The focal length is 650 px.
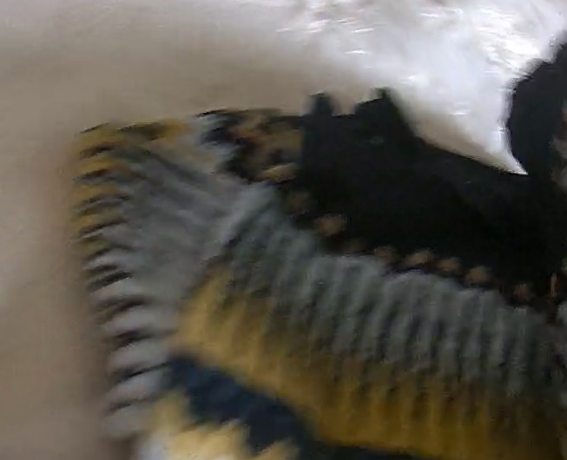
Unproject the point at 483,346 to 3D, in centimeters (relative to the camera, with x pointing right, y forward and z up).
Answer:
(8.8, 26.9, -4.8)

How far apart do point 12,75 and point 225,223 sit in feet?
0.423

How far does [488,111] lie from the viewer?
413 millimetres

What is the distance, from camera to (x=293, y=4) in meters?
0.410

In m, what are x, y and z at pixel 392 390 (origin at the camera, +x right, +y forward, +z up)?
(0.043, 0.242, -0.060)

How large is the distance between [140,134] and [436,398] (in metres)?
0.167

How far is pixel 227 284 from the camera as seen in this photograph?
0.244 meters

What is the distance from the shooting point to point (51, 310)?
0.737ft

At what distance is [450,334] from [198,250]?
0.369ft

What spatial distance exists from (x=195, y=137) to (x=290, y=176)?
4.7 cm

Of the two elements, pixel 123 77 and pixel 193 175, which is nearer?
pixel 193 175

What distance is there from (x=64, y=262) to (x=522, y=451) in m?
0.198

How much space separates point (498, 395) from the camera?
0.838ft

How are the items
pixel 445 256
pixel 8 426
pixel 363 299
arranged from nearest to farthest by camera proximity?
pixel 8 426 → pixel 363 299 → pixel 445 256

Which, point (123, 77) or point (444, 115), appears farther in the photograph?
point (444, 115)

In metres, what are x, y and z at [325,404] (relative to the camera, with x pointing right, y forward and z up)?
(0.016, 0.228, -0.063)

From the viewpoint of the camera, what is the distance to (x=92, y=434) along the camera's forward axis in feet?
0.673

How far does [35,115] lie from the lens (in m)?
0.275

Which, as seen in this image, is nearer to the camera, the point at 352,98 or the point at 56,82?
the point at 56,82

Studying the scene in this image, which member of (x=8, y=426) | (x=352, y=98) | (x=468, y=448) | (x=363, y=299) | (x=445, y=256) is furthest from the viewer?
(x=352, y=98)

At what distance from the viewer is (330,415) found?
0.226 metres

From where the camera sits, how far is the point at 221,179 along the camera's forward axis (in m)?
0.280

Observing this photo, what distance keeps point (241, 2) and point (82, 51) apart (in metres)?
0.122
